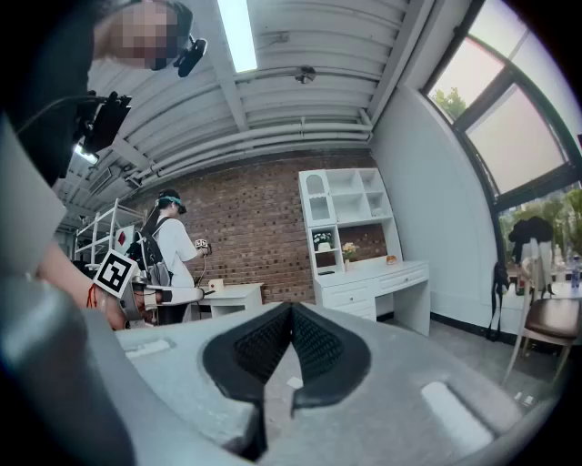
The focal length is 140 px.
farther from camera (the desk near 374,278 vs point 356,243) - Point 356,243
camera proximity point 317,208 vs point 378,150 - Point 317,208
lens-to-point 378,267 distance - 1.27 metres
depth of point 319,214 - 1.39 metres
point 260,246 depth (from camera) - 1.63 metres
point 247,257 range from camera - 1.61 metres
